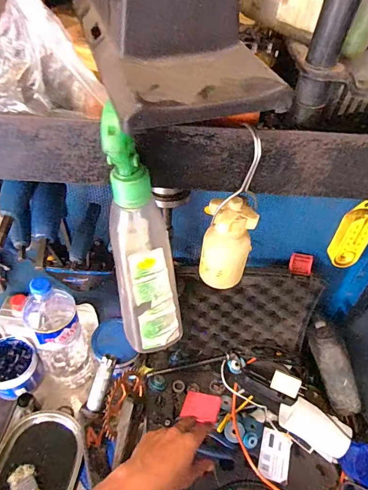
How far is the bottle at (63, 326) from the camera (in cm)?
67.6
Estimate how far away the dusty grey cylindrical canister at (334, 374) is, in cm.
65.7
